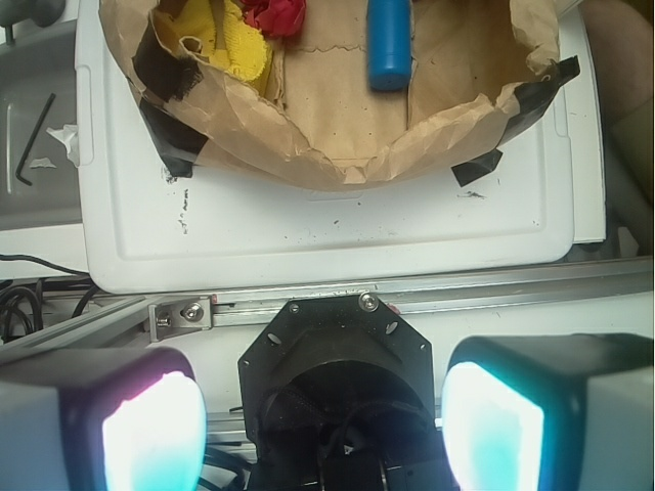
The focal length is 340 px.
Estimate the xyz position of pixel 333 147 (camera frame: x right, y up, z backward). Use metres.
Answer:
(0.016, 0.076, -0.249)

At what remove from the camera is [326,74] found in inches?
9.82

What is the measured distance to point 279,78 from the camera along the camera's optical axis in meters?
0.242

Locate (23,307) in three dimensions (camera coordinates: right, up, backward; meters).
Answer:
(-0.261, -0.052, -0.285)

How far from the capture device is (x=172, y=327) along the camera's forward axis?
271 millimetres

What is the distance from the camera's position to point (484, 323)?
27.5 centimetres

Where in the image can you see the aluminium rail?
(409, 299)

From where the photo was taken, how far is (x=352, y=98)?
0.250 meters

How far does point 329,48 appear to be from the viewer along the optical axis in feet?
0.815

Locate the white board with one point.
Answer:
[338, 230]

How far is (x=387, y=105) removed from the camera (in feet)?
0.819

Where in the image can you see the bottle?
(389, 46)

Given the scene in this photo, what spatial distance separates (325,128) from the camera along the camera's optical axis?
24.9 centimetres
